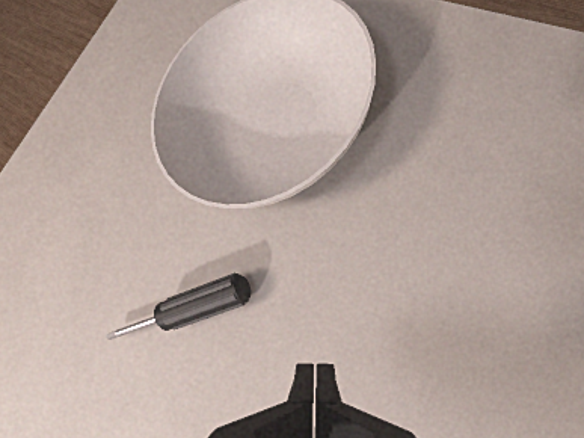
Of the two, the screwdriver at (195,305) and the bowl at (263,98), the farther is the bowl.
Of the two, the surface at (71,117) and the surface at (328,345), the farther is the surface at (71,117).
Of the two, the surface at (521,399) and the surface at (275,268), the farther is the surface at (275,268).
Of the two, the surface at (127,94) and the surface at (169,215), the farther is the surface at (127,94).
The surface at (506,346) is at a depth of 21.4 centimetres.
